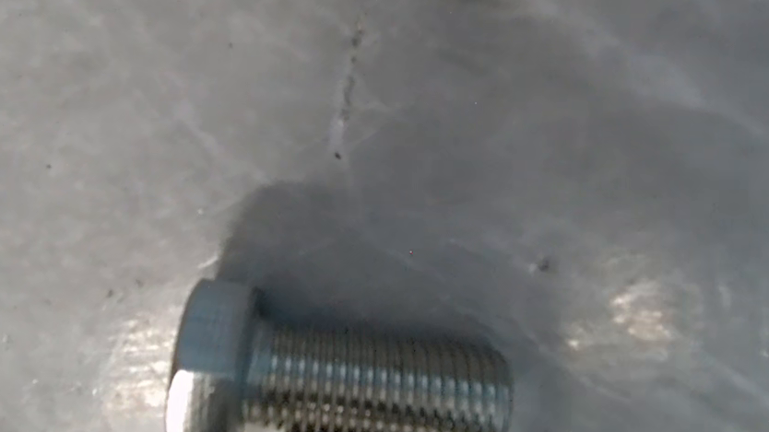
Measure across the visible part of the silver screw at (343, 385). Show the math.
True size: about 4.9 cm
Edge pixels: (173, 367), (513, 403)
Size in pixels = sqrt((513 - 173)^2 + (403 - 367)^2) = 342 px
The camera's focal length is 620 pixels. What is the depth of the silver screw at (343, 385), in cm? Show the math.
Depth = focal length * true size / size in pixels = 620 * 4.9 / 342 = 8.9 cm
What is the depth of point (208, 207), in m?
0.102
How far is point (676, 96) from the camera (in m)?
0.088
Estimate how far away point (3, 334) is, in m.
0.115
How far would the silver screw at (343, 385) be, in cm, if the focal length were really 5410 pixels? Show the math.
Depth = focal length * true size / size in pixels = 5410 * 4.9 / 342 = 77.5 cm
